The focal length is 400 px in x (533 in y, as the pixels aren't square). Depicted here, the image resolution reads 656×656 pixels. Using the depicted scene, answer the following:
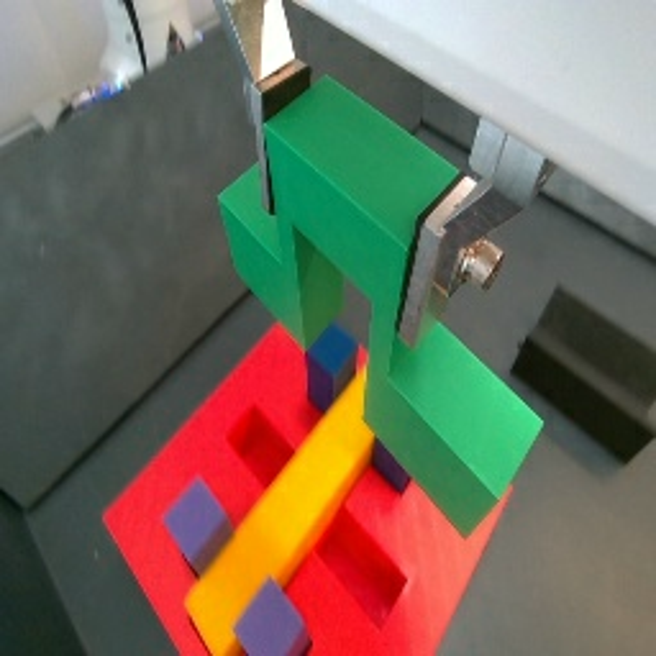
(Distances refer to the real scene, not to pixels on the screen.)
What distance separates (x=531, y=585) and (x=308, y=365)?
230mm

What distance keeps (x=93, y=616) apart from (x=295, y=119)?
345 millimetres

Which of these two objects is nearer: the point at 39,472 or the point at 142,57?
the point at 39,472

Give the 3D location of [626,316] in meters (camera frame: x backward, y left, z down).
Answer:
(-0.458, -0.353, -0.012)

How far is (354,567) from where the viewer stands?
1.089ft

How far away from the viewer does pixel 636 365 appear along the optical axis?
399mm

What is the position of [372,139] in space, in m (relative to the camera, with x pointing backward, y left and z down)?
(-0.139, -0.018, -0.050)

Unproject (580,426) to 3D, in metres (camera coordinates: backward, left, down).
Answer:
(-0.393, -0.257, 0.071)

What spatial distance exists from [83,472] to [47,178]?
0.211 metres

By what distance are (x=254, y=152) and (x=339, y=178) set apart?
382 mm

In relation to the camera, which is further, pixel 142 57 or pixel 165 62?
pixel 142 57

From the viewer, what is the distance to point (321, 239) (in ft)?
0.492

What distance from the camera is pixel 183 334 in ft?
1.440

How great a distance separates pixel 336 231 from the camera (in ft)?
0.459

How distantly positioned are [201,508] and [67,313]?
0.746ft

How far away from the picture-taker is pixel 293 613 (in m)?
0.228

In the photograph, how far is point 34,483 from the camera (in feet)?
1.198

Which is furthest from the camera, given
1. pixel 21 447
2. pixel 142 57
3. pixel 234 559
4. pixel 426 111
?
pixel 426 111

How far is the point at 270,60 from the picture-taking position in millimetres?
142

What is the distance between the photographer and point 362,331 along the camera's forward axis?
45.6 cm

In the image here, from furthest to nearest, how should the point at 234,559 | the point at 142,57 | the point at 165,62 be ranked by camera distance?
the point at 142,57
the point at 165,62
the point at 234,559

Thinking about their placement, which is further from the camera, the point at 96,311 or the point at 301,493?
the point at 96,311

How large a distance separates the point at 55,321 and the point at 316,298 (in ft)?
0.984
